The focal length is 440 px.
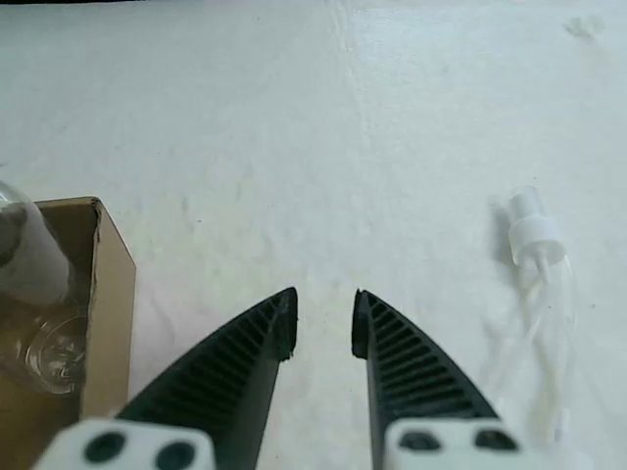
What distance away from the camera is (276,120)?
282 mm

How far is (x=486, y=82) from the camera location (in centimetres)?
31.5

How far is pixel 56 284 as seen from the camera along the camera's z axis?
140mm

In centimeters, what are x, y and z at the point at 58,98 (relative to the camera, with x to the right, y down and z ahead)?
(-16.9, -8.8, 28.3)

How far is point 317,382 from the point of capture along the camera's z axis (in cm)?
19.0

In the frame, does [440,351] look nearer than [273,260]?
Yes

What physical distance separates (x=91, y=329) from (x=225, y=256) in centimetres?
8.7

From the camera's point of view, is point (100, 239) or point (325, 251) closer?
point (100, 239)

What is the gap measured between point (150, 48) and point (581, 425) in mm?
342

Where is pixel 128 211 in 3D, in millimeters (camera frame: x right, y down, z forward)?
(-103, -13, 236)

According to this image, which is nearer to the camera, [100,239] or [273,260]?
[100,239]

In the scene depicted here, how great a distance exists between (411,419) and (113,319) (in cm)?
13.1

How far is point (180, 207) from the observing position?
23.9cm

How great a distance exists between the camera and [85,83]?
0.292 metres

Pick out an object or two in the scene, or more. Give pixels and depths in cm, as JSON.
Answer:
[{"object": "cardboard box", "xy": [111, 290], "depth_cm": 16.9}]

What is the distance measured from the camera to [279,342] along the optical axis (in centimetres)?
11.9

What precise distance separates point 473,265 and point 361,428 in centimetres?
10.0

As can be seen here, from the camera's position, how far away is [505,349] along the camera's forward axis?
8.00 inches
